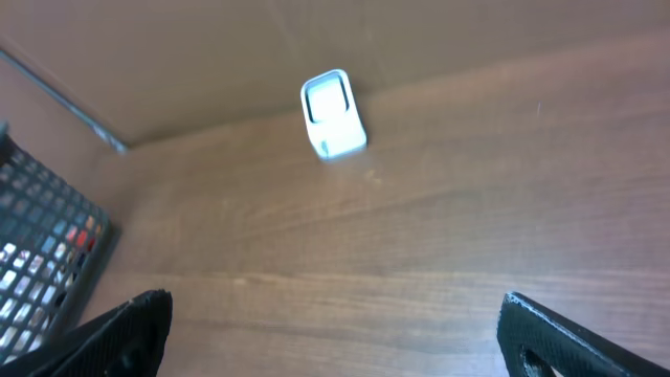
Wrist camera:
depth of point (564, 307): 33.7cm
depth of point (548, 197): 40.8cm
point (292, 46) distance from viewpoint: 63.7cm
